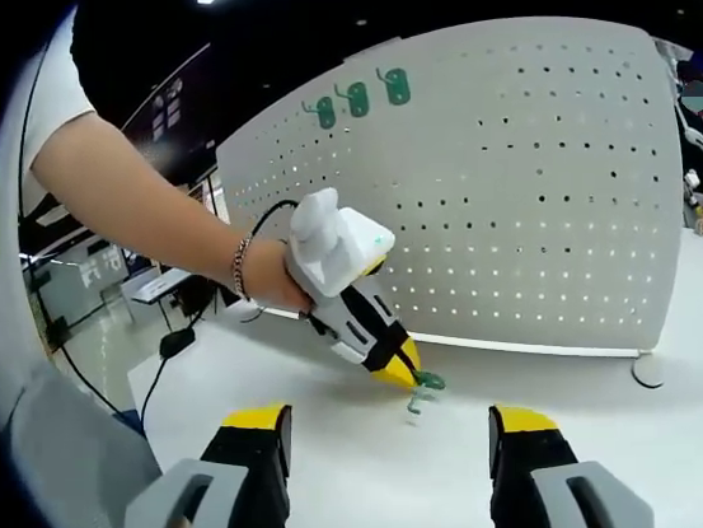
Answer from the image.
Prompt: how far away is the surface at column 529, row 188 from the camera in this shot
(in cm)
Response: 20.6 cm

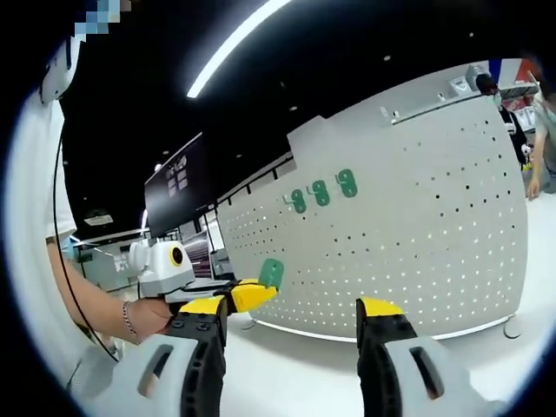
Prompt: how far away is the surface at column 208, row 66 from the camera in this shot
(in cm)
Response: 114.8 cm

